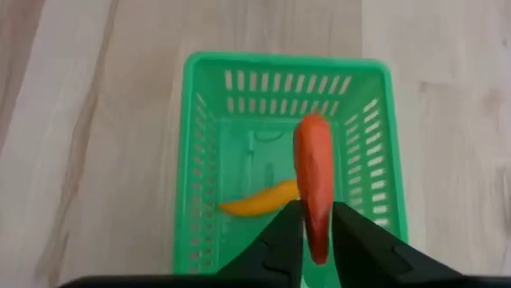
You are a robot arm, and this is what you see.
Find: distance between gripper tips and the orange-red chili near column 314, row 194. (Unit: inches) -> approx. 0.4 inches
